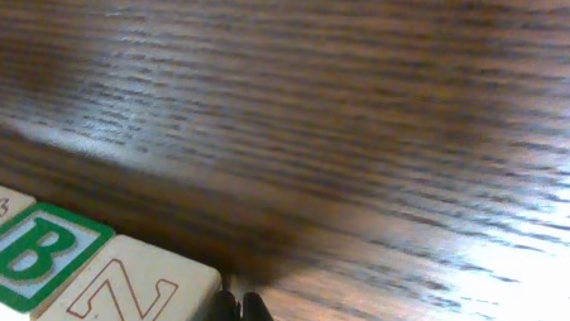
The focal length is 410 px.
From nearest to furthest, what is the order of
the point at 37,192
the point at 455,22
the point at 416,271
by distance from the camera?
the point at 455,22
the point at 416,271
the point at 37,192

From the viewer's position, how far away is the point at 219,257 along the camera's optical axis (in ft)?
0.322

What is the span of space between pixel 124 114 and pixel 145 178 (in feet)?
0.054

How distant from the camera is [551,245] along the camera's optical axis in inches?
2.83

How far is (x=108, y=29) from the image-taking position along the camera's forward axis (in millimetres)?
80

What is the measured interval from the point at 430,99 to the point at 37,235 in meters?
0.095

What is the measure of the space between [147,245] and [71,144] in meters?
0.032

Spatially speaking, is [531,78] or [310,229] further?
[310,229]

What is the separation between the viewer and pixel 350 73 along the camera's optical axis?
0.228 ft

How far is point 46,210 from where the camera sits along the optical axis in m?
0.106

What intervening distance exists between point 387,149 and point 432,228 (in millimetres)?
17

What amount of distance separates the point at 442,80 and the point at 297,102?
24 mm

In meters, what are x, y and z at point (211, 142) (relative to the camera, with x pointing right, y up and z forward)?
(-0.015, 0.004, 0.084)

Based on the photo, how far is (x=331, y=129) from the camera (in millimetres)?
75

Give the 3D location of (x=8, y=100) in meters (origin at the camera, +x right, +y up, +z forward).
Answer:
(-0.072, 0.016, 0.099)

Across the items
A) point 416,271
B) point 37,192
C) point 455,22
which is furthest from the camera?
point 37,192

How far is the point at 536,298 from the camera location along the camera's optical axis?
0.077 metres

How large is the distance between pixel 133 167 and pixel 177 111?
0.021 m

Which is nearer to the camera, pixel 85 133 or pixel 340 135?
pixel 340 135

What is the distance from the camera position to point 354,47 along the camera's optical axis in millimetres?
67

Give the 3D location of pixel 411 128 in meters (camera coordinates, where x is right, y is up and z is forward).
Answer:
(0.021, 0.005, 0.070)

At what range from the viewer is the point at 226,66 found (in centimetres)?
7.6
